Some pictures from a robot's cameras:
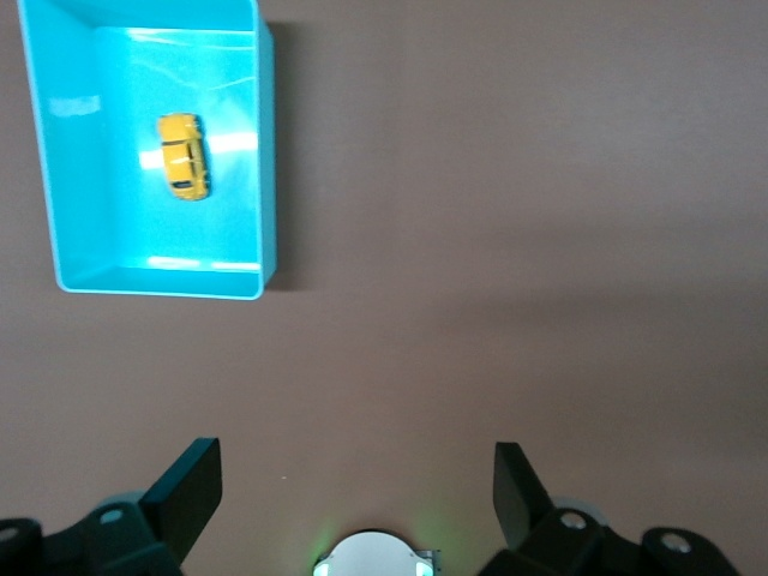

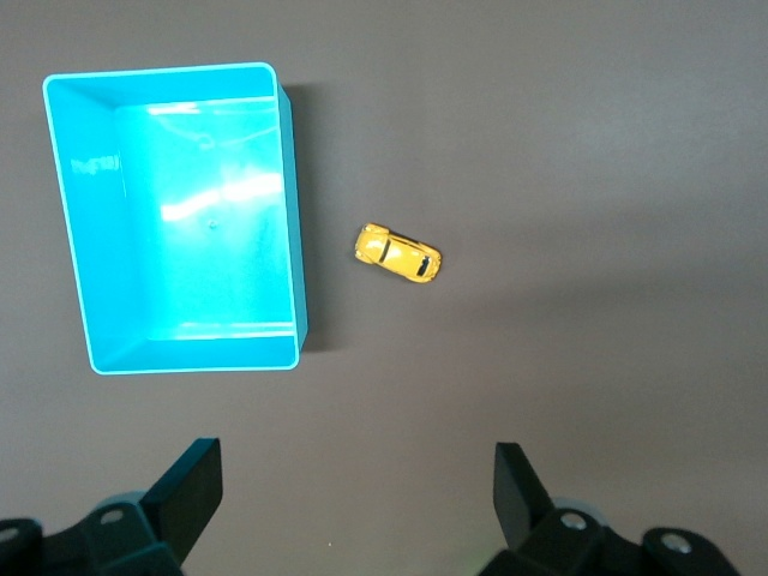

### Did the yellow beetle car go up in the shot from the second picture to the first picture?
Yes.

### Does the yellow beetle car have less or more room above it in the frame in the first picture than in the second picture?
Less.

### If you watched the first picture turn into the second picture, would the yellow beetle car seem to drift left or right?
Right.

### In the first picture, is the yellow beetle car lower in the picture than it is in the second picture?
No.

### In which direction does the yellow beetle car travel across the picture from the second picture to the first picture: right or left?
Left.

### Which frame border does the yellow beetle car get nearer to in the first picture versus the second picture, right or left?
Left.

